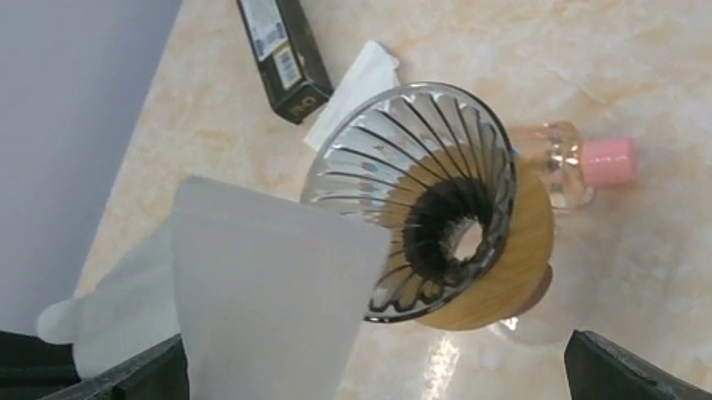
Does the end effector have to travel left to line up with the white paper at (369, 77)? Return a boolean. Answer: True
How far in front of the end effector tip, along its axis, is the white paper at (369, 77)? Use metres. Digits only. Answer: 0.405
